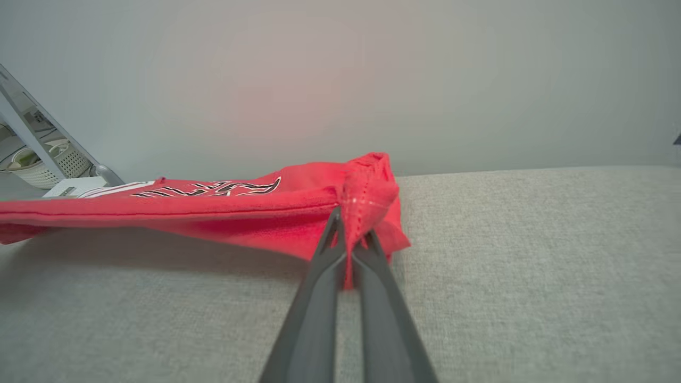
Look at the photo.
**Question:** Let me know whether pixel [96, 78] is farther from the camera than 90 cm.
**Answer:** nope

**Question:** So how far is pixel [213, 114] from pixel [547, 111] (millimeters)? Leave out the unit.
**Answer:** 500

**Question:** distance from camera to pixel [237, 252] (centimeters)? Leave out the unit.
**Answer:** 21

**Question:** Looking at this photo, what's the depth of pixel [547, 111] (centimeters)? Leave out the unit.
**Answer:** 34

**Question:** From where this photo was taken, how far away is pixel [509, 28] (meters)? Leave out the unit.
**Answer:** 0.28

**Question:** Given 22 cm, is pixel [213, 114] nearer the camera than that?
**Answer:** nope

